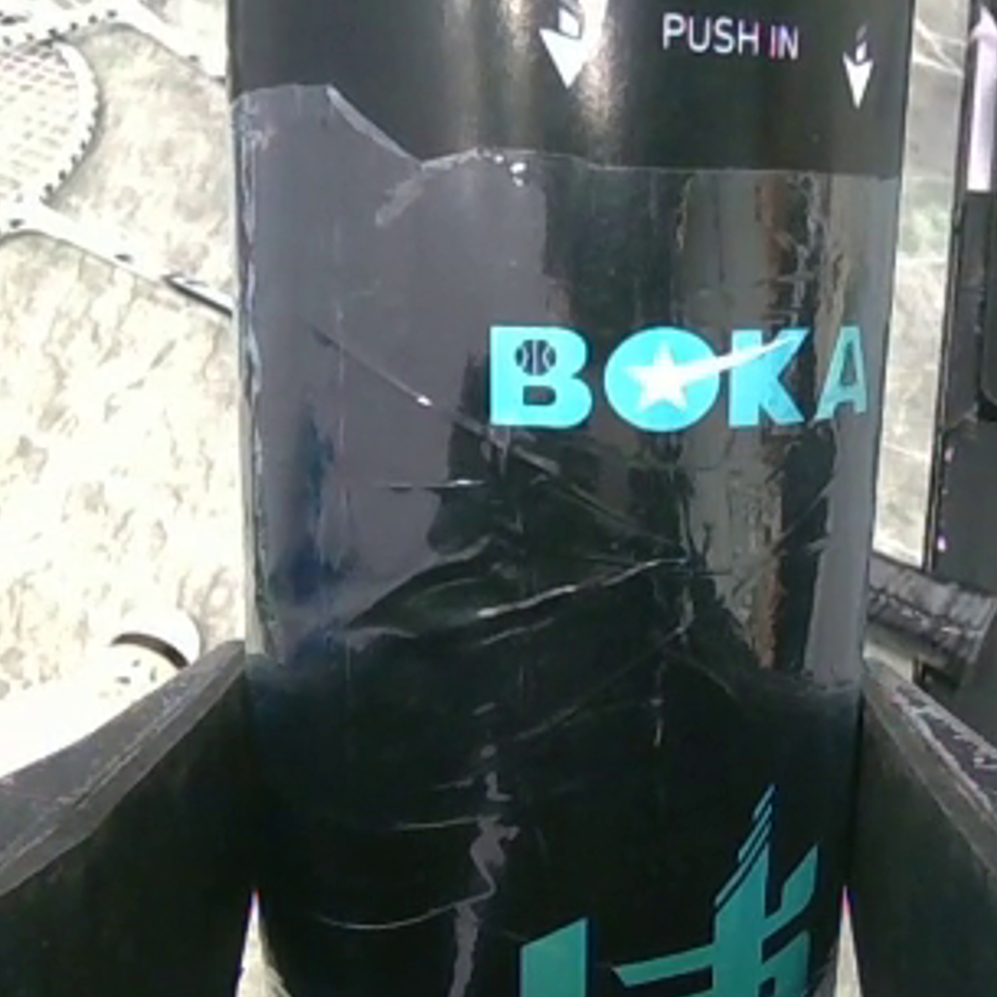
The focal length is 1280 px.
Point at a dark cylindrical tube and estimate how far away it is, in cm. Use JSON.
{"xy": [573, 40], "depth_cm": 9.3}
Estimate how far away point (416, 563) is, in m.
0.104
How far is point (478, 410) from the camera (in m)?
0.100
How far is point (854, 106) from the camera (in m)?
0.103
